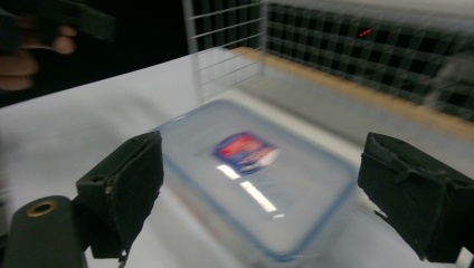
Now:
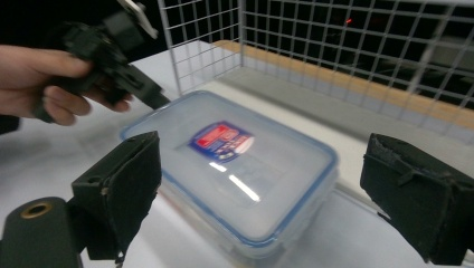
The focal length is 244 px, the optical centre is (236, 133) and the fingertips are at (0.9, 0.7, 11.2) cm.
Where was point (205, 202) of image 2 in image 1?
[229, 214]
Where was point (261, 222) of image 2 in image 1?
[284, 237]
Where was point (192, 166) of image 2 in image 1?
[216, 176]
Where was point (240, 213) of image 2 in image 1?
[264, 227]
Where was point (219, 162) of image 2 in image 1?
[243, 173]
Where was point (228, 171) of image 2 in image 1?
[252, 183]
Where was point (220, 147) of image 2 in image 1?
[244, 158]
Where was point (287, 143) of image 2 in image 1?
[311, 158]
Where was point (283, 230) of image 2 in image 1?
[306, 247]
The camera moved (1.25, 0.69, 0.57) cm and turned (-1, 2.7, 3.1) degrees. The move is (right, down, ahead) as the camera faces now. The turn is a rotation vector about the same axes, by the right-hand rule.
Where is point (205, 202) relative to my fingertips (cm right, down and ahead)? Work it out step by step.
Match in image 1: (229, 214)
Lens distortion: small
Corrected for the turn = (229, 214) rotated by (1, -2.7, -3.1) degrees = (222, 210)
Shift in x = 222 - 205 = 17 px
Pixels from centre = 222 - 236 = -14 px
Depth = (focal length * move right - pixels from centre * move ahead) / shift = (244 * 1.25 - (-14) * 0.57) / 17 = (305 - (-7.98)) / 17 = 312.98 / 17 = 18.4 cm
Right of the camera = (x - centre x) * depth / focal length = (205 - 236) * 18.4 / 244 = -2.3 cm
Down from the camera = (y - centre y) * depth / focal length = (202 - 133) * 18.4 / 244 = 5.2 cm
Offset = (right, down, depth) - fingertips = (-2.3, 5.2, 18.4) - (0.9, 0.7, 11.2) = (-3.2, 4.5, 7.2) cm
If I closed now, would that point be between the fingertips? no
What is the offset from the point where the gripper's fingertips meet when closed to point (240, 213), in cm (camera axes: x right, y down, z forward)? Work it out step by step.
Match in image 1: (264, 227)
Lens distortion: small
Corrected for the turn = (264, 227) rotated by (1, -2.7, -3.1) degrees = (257, 220)
Shift in x = 257 - 240 = 17 px
Pixels from centre = 257 - 236 = 21 px
Depth = (focal length * move right - pixels from centre * move ahead) / shift = (244 * 1.25 - 21 * 0.57) / 17 = (305 - 11.97) / 17 = 293.03 / 17 = 17.2 cm
Right of the camera = (x - centre x) * depth / focal length = (240 - 236) * 17.2 / 244 = 0.3 cm
Down from the camera = (y - centre y) * depth / focal length = (213 - 133) * 17.2 / 244 = 5.6 cm
Offset = (right, down, depth) - fingertips = (0.3, 5.6, 17.2) - (0.9, 0.7, 11.2) = (-0.6, 4.9, 6.0) cm
If I closed now, would that point be between the fingertips? no
